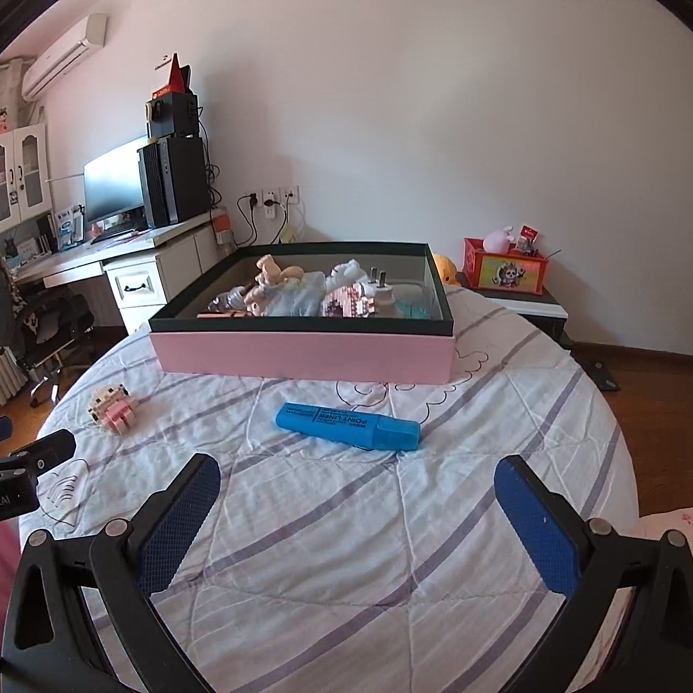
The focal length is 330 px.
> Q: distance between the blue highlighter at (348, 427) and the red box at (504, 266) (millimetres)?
roughly 1193 millimetres
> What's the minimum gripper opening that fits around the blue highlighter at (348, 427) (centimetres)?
roughly 2.4 centimetres
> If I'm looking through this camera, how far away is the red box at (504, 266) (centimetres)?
roughly 115.9 centimetres
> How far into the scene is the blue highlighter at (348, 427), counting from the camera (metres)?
roughly 0.217 metres
